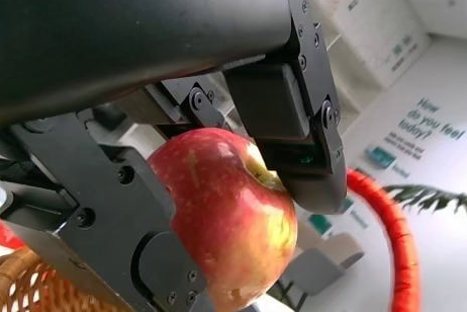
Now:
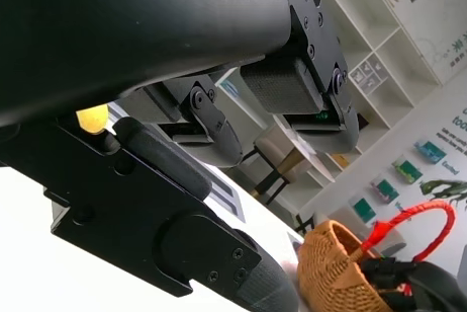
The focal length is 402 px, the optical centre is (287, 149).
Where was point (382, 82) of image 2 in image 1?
hidden
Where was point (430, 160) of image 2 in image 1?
[380, 165]
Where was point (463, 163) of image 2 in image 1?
[412, 166]
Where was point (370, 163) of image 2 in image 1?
hidden
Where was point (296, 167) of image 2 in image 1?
hidden
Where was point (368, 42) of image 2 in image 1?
hidden
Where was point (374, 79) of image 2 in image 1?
hidden
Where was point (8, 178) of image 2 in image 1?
out of view
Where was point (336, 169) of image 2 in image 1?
hidden
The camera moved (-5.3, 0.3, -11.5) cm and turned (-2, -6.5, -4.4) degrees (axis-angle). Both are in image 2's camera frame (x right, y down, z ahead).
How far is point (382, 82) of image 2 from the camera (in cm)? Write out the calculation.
Match in image 1: hidden, so can't triangulate
Estimated depth ≈ 432.4 cm
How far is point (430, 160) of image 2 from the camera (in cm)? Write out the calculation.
Match in image 1: (380, 165)
Lens distortion: small
Without the rotation = (380, 165) rotated by (2, 6.5, 4.4) degrees = (428, 160)
Shift in x = 428 − 430 = -2 px, too small to triangulate
Estimated depth ≈ 371.2 cm
